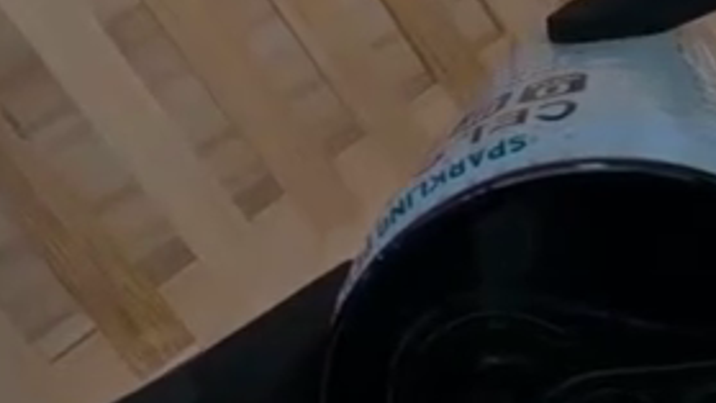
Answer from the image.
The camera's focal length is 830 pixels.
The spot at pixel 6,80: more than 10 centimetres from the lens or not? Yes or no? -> yes
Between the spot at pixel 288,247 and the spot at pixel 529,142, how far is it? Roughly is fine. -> 15 centimetres
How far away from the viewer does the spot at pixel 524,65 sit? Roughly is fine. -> 12 centimetres
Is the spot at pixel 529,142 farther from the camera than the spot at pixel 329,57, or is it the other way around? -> the spot at pixel 329,57
